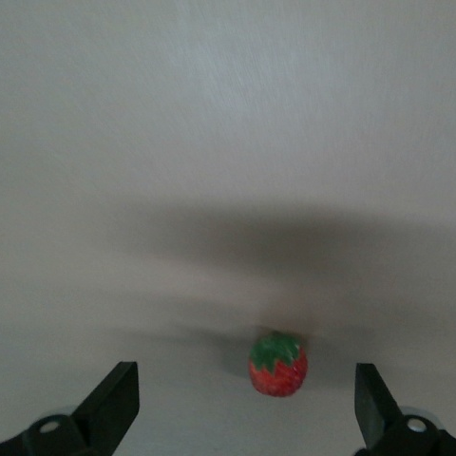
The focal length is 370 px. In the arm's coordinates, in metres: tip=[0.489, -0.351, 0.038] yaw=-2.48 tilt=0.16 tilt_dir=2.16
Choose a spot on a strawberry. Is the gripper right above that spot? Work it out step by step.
Strawberry: at (277, 356)
Going straight down, the gripper lands at: (253, 323)
Error right in the image ≈ 0.014 m
Error up in the image ≈ -0.008 m
Image right, in the arm's axes = (cos(yaw), sin(yaw)) = (cos(-2.48), sin(-2.48)) = (-0.789, -0.614)
Image up, in the arm's axes = (-sin(yaw), cos(yaw)) = (0.614, -0.789)
Move = error right × image right + error up × image up = 0.014 × (-0.789, -0.614) + (-0.008) × (0.614, -0.789) = (-0.016, -0.002) m
Target = tip + move = (0.489, -0.351) + (-0.016, -0.002) = (0.473, -0.353) m
Distance to move = √((-0.016)² + (-0.002)²) = 0.016 m
Lined up (within 0.02 m)? 0.016 < 0.02, so yes
